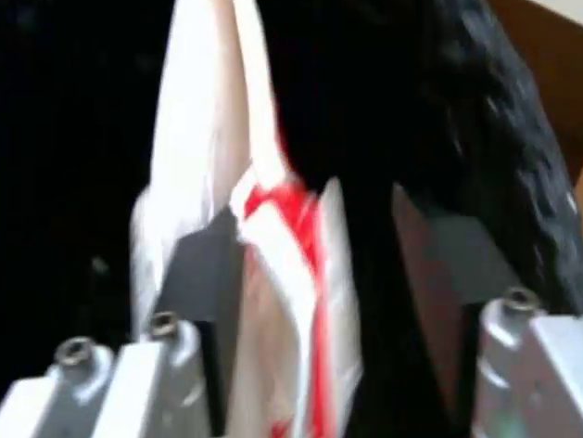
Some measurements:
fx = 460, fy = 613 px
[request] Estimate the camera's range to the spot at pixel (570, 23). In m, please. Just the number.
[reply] 0.446
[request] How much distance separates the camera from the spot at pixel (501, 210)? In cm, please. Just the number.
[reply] 16.5
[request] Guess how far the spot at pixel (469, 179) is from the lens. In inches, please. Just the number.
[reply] 6.7
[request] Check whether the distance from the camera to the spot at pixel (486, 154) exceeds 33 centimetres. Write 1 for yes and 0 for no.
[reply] 0
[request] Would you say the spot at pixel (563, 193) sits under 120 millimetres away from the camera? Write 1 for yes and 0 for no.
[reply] 0
